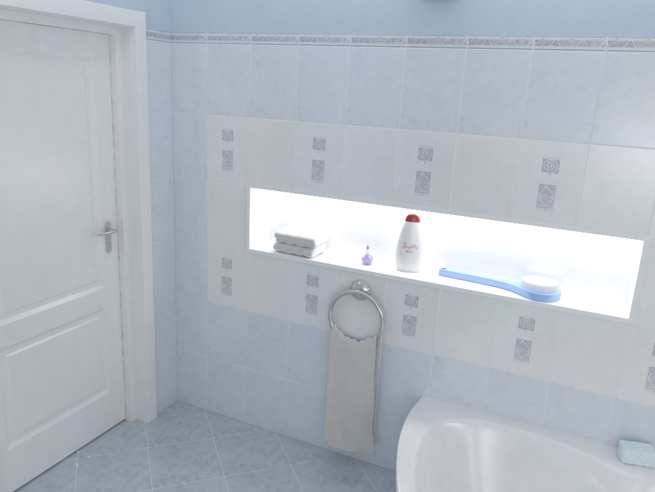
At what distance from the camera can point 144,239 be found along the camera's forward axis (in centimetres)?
294

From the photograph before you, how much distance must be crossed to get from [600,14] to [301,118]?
1280 millimetres

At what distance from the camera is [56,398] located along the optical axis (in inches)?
109

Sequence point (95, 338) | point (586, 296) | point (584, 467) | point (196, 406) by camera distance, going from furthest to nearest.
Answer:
point (196, 406) → point (95, 338) → point (586, 296) → point (584, 467)

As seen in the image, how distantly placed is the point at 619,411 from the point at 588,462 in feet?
0.81

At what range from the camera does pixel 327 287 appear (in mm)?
2847

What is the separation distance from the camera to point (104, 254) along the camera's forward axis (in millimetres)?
2888

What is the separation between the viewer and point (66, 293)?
2721mm

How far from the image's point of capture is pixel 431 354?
2.69m

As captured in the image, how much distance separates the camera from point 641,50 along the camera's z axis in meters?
2.09

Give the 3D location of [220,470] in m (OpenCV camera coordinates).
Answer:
(-0.52, 1.09, 2.84)

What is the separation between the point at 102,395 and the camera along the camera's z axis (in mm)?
3027

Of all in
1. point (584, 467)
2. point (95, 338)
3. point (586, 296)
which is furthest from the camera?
point (95, 338)

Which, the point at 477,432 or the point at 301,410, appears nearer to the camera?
the point at 477,432

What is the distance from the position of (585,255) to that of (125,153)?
218 centimetres

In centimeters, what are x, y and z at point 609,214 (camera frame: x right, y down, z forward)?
(108, -12, 225)

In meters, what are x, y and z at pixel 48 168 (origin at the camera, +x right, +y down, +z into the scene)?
(-1.21, -0.34, 2.52)

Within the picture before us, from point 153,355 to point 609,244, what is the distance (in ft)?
7.59

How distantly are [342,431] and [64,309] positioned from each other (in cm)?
145

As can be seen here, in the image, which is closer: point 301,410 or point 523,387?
point 523,387

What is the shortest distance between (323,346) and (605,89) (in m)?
1.69

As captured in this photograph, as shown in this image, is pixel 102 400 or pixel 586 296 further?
pixel 102 400

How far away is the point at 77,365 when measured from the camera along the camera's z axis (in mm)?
2845
